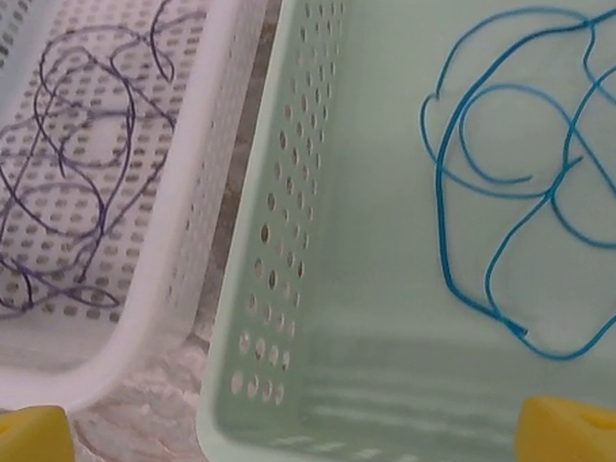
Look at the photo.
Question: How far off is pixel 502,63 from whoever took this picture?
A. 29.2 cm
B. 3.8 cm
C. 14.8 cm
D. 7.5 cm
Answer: A

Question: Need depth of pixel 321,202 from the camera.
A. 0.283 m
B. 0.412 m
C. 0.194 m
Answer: A

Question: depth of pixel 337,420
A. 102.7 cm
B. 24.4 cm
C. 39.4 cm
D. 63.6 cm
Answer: B

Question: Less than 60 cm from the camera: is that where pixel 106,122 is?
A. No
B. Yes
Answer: B

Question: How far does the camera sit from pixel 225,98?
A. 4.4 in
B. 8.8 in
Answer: B

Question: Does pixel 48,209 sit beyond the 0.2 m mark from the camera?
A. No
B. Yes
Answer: B

